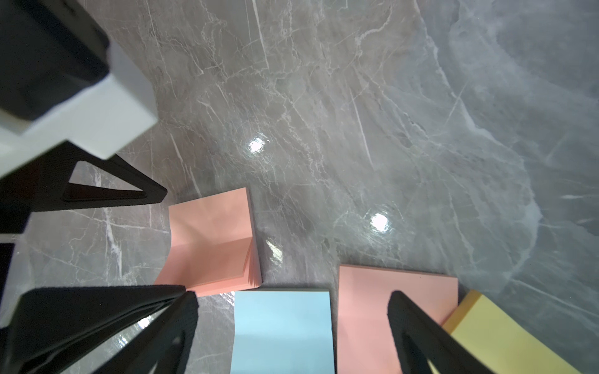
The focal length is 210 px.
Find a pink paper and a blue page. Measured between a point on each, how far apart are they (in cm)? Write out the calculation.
Pink paper: pixel (213, 264), depth: about 16.0 cm
Blue page: pixel (284, 333), depth: about 15.8 cm
Difference in the image plane: about 7.2 cm
Depth difference = 16.0 - 15.8 = 0.2 cm
Distance = sqrt(difference in the image plane^2 + depth difference^2) = sqrt(7.2^2 + 0.2^2) = 7.2 cm
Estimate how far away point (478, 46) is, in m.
0.164
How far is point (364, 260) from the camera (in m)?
0.161
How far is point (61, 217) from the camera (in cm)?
22.6
